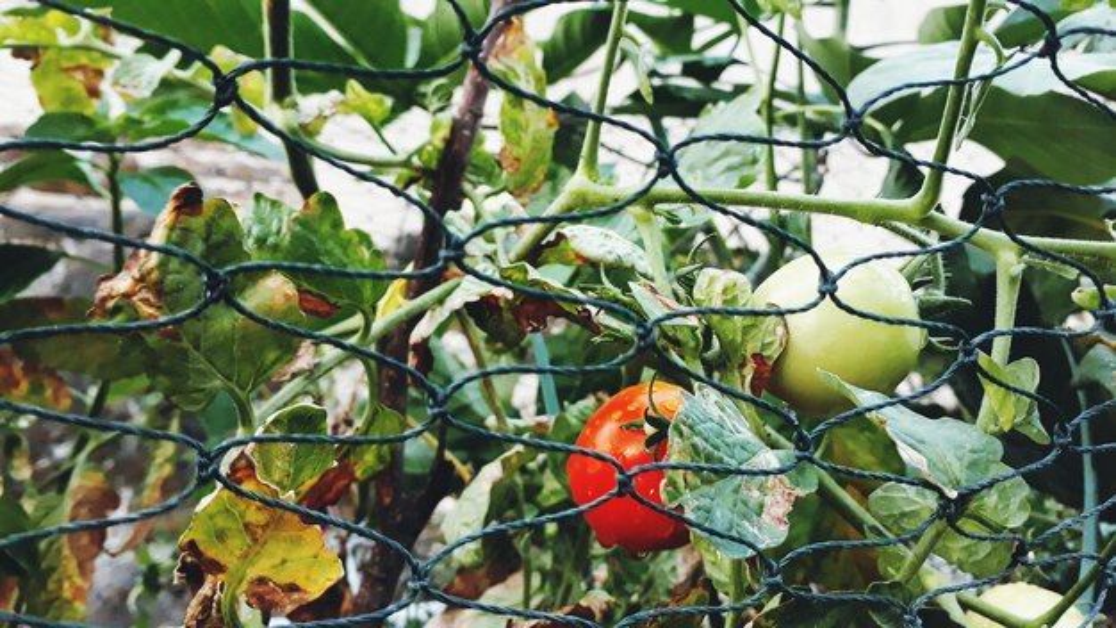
how wide would u say the plant stem near (346, 355) is
Answer in centimetres. Digits only. 0.6
Would the green unripe tomato near (840, 332) go between two walls 2 cm apart? (Y/N) N
To pick up the yellowing leaf near (184, 288), how wide is it across, in centimetres? Digits only. 4.9
